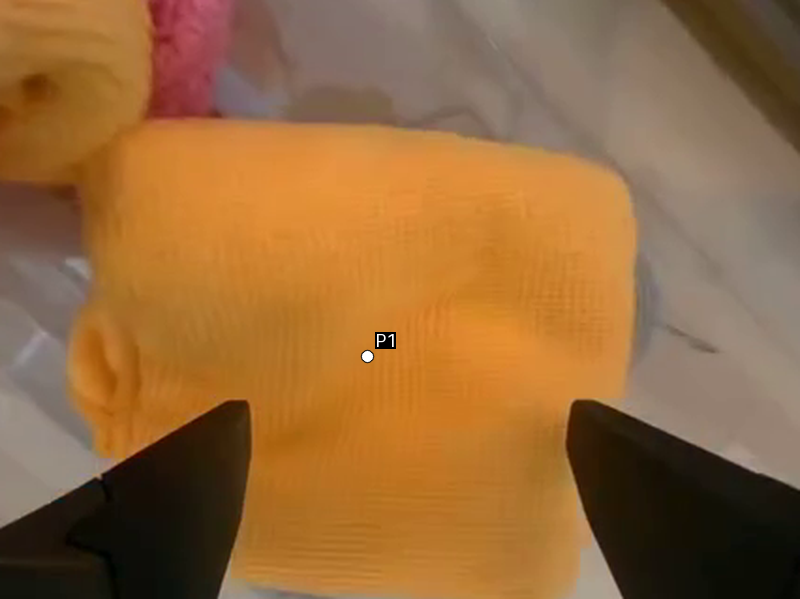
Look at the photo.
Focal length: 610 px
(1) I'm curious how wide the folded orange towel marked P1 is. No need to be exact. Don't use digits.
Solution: twelve centimetres
